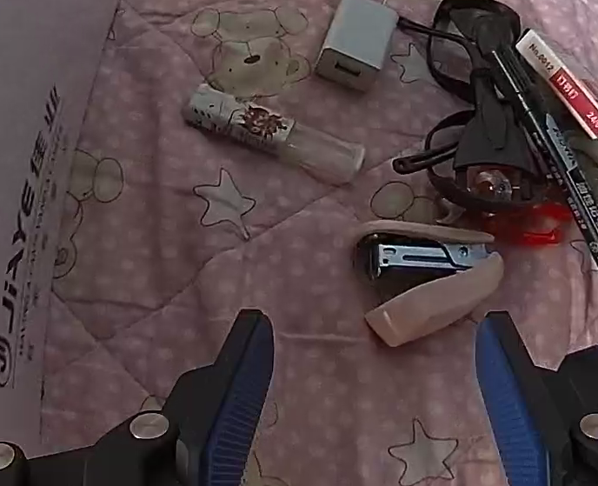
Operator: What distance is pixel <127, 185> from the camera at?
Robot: The camera is 0.218 m from pixel <127, 185>.
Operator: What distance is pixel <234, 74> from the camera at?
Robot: The camera is 0.244 m from pixel <234, 74>.
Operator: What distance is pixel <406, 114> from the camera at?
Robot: The camera is 0.250 m from pixel <406, 114>.
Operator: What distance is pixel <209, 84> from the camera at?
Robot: The camera is 0.240 m from pixel <209, 84>.
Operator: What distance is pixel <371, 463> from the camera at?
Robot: The camera is 0.192 m from pixel <371, 463>.
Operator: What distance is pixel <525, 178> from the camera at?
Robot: The camera is 0.206 m from pixel <525, 178>.
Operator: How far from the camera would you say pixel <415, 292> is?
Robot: Looks like 0.195 m.
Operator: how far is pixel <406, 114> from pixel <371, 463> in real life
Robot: approx 0.161 m
